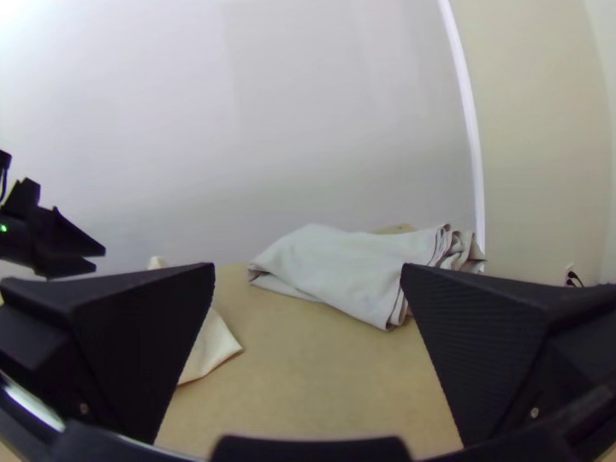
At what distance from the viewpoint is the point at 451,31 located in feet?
1.783

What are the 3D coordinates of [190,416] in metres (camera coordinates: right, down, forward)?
(-0.107, 0.175, 0.217)

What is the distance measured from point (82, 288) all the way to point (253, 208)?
58.7 cm

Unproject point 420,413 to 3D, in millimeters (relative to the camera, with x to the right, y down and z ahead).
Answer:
(85, 145, 184)

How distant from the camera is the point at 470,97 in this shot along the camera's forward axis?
594 mm

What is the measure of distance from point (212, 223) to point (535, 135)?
75.4 cm

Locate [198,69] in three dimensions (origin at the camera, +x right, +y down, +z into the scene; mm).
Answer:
(-238, -337, 527)

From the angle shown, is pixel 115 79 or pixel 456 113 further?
pixel 456 113

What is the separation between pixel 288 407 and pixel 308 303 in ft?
0.563

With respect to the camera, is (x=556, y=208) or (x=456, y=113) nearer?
(x=556, y=208)

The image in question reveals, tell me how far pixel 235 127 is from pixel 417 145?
16.19 inches

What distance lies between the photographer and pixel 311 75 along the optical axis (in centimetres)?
55.9

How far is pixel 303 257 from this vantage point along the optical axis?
42.7 cm

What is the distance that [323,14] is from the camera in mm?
517

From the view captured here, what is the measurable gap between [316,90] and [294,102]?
5.5 cm

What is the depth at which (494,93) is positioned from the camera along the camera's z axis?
538mm

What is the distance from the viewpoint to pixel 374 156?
626 millimetres

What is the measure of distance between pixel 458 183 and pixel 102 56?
94.3 centimetres

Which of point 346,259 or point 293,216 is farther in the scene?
point 293,216

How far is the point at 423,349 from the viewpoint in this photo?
0.821 feet

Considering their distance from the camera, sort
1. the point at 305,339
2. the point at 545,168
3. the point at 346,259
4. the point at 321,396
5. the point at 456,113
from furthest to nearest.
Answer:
the point at 456,113
the point at 545,168
the point at 346,259
the point at 305,339
the point at 321,396

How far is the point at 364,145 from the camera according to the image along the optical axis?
0.617 meters

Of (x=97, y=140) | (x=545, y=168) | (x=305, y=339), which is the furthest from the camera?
(x=97, y=140)
